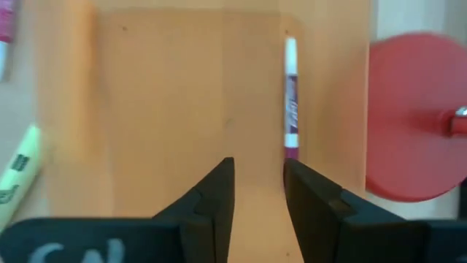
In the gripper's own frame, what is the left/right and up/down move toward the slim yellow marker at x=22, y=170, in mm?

You'd move 162 mm left and 29 mm down.

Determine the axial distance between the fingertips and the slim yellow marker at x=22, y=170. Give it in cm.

Close to 5.1 cm.

